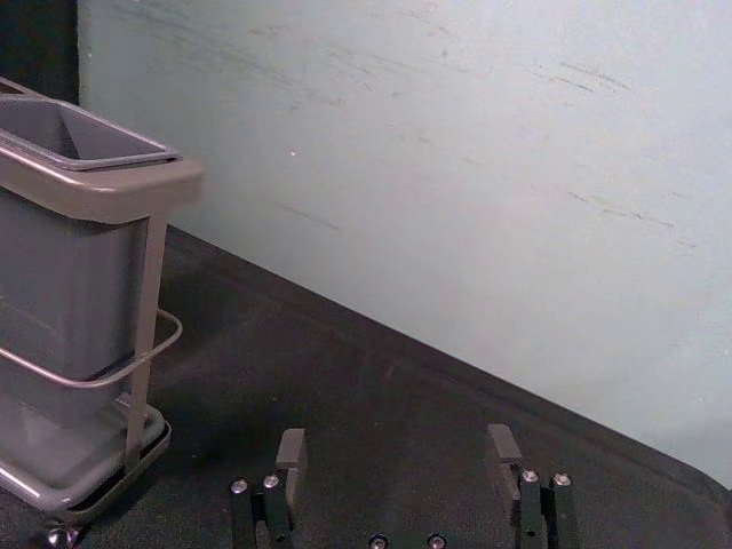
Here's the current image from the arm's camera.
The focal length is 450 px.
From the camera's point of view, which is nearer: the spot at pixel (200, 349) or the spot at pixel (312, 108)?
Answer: the spot at pixel (200, 349)
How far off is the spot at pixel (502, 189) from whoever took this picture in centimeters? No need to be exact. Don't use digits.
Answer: sixty-four centimetres
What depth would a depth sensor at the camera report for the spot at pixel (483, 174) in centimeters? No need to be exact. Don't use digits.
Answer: sixty-four centimetres
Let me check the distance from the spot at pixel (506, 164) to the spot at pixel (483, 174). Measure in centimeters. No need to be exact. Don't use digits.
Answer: three centimetres
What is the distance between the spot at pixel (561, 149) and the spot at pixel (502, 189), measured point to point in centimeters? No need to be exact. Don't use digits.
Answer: nine centimetres
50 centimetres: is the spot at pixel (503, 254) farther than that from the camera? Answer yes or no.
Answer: yes
